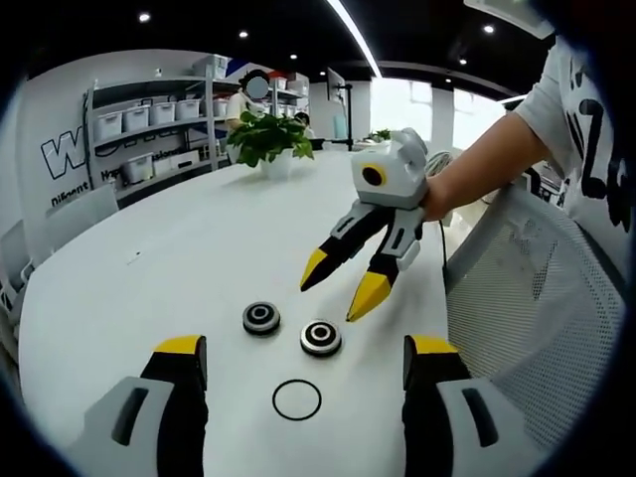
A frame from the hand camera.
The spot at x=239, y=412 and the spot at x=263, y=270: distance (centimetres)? roughly 21.5 cm
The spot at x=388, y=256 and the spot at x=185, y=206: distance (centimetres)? roughly 67.0 cm
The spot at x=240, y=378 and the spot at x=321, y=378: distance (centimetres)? roughly 8.0 cm
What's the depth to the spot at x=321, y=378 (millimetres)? Close to 172 mm.
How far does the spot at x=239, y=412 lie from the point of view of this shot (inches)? Roughly 5.3 in.
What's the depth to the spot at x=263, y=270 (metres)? Roughly 0.319 m from the viewpoint.
